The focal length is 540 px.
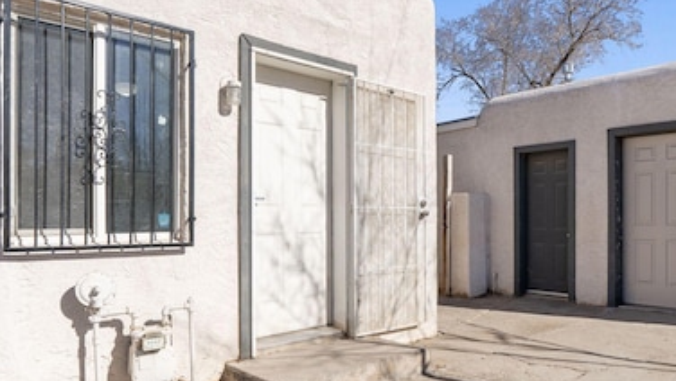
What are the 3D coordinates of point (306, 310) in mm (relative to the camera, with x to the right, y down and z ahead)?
(-234, 965, 4362)

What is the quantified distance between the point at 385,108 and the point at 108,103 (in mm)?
2182

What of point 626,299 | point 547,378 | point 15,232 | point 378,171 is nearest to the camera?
point 15,232

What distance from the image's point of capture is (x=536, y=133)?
718 centimetres

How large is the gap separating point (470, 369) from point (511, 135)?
14.5 ft

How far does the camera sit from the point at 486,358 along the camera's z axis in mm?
4264

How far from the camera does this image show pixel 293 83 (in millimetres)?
4398

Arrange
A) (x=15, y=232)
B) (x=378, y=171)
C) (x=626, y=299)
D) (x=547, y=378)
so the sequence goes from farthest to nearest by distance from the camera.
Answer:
(x=626, y=299) → (x=378, y=171) → (x=547, y=378) → (x=15, y=232)

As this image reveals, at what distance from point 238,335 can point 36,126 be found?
1.70 meters

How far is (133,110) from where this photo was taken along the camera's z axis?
3.45 metres

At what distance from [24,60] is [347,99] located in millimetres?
2178

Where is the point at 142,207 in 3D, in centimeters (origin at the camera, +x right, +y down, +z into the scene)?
(-114, 11, 344)

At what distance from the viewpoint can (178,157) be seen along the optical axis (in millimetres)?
3568

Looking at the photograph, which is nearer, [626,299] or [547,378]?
[547,378]

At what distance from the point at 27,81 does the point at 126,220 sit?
0.87 meters

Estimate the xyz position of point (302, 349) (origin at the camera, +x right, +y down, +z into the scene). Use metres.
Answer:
(-0.24, 1.17, 3.97)

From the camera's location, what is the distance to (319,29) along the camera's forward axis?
169 inches

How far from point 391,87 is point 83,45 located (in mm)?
2363

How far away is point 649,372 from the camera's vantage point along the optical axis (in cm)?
367

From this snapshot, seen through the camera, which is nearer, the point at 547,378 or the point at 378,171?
the point at 547,378

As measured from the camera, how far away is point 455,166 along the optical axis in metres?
8.36

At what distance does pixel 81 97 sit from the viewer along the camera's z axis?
3282 millimetres

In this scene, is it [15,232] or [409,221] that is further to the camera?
[409,221]
